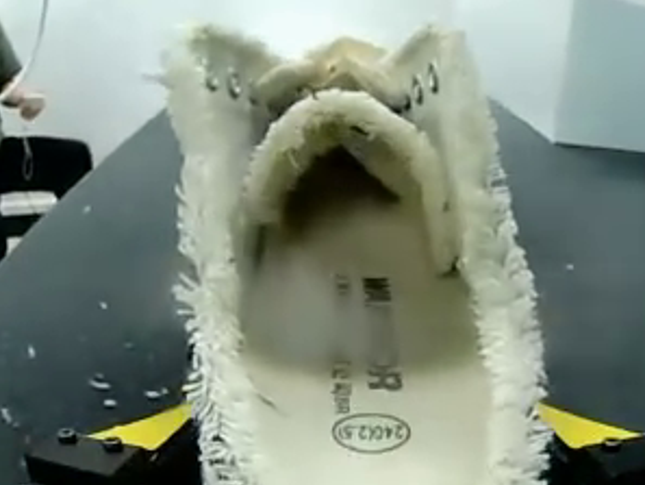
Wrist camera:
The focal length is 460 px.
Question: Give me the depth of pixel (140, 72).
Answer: I'd estimate 152.2 centimeters.

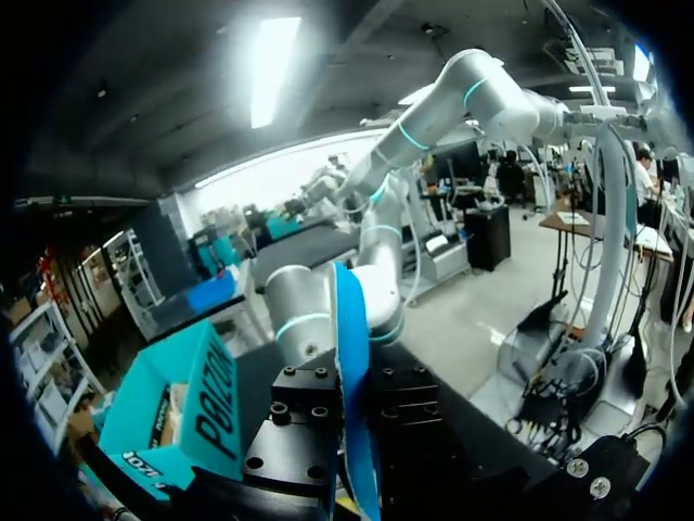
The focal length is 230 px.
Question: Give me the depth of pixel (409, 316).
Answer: I'd estimate 173.4 centimeters.

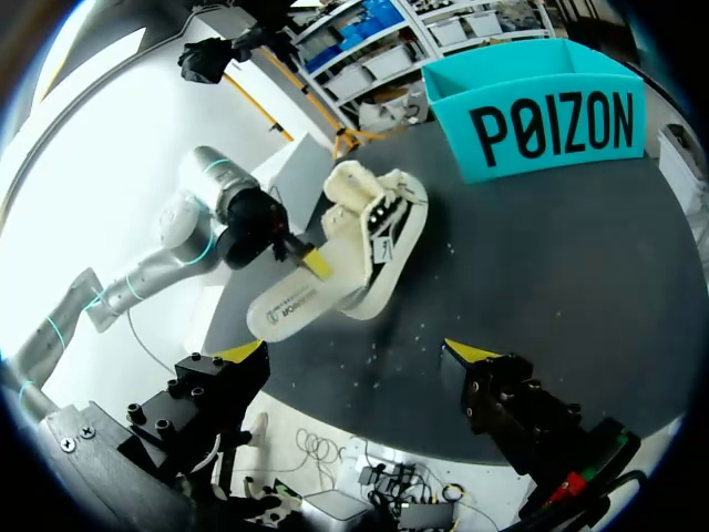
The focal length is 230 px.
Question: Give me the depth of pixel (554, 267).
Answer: I'd estimate 20.2 centimeters.

